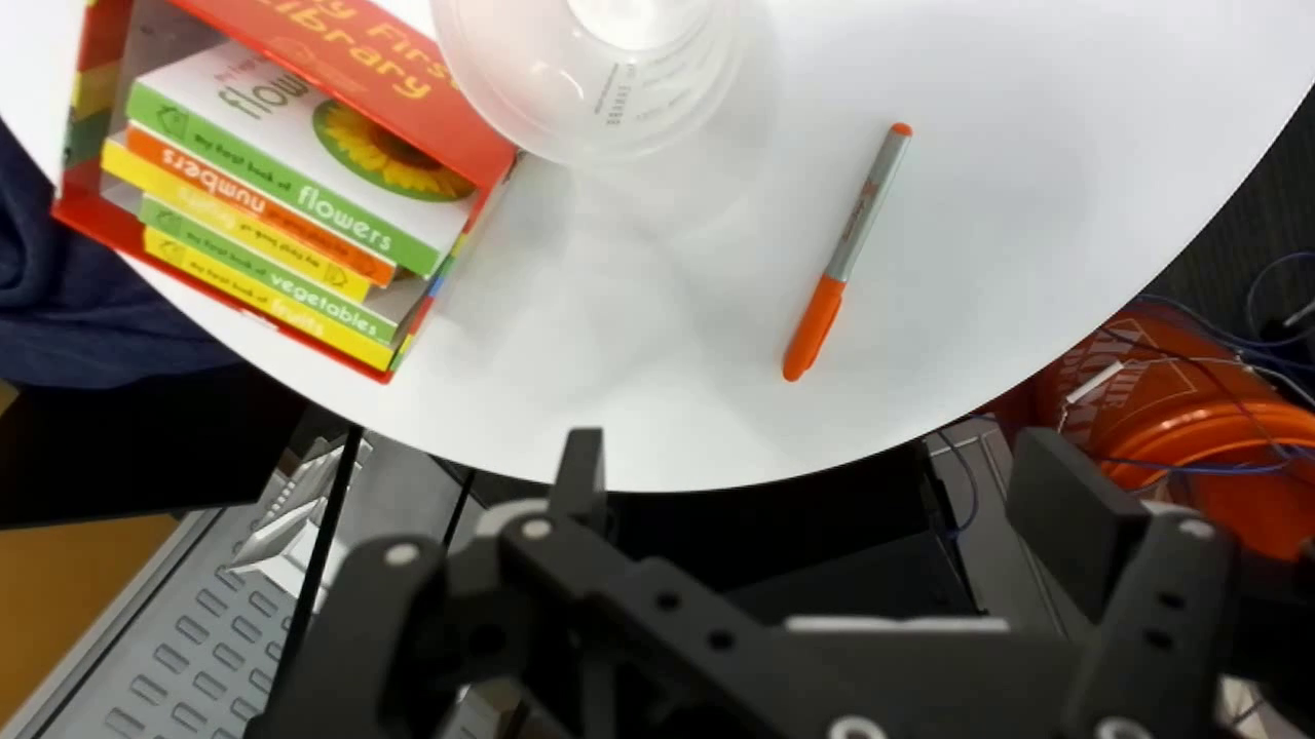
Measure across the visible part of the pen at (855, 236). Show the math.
Physical size ≈ 13.7 cm
Opposite edges: (789, 380), (907, 125)
Size in pixels = √((907 − 789)² + (380 − 125)²) = 281 px
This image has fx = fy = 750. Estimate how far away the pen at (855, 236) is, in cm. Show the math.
Distance = focal length × physical size ÷ size in pixels = 750 × 13.7 ÷ 281 = 36.6 cm
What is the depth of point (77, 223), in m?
0.275
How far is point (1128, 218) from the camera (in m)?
0.346
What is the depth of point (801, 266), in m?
0.373
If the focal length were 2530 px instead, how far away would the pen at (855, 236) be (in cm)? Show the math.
Distance = focal length × physical size ÷ size in pixels = 2530 × 13.7 ÷ 281 = 123.3 cm
